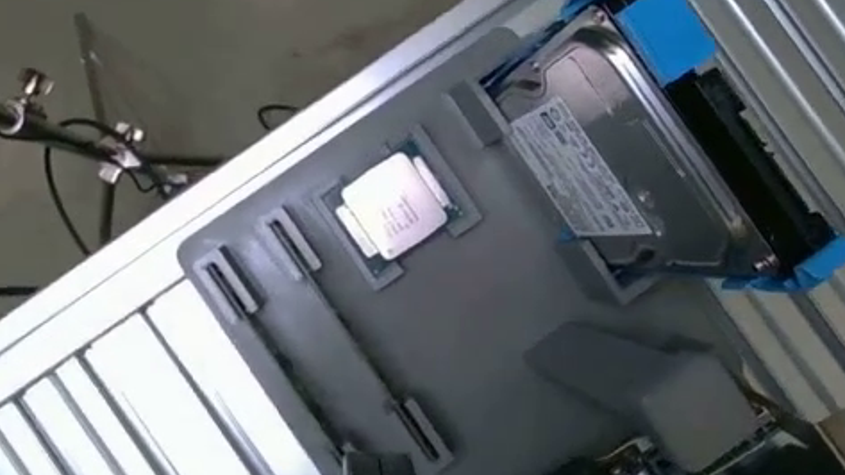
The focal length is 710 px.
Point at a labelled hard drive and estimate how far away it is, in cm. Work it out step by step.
Pixel: (601, 138)
Opposite edges: (538, 49), (692, 272)
Apparent size = √((692 - 538)² + (272 - 49)²) = 271 px
Actual size ≈ 9.9 cm
Distance = focal length · actual size / apparent size = 710 · 9.9 / 271 = 25.9 cm
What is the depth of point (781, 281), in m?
0.21
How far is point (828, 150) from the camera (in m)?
0.37
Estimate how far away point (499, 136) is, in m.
0.33
